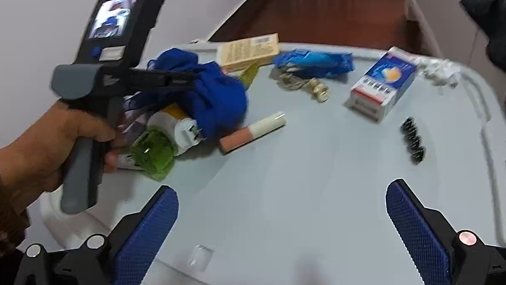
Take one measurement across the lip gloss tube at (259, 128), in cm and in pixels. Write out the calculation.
Actual span ≈ 8.4 cm
Opposite edges: (221, 147), (285, 116)
Apparent span = √((285 - 221)² + (147 - 116)²) = 71 px
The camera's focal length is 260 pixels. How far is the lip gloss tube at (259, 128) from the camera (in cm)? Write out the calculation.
Distance = focal length · actual span / apparent span = 260 · 8.4 / 71 = 30.8 cm
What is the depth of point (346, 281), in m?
0.18
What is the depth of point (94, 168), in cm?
17.7
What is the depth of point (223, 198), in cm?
25.3
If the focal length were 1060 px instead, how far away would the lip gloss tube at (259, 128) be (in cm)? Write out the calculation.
Distance = focal length · actual span / apparent span = 1060 · 8.4 / 71 = 125.4 cm
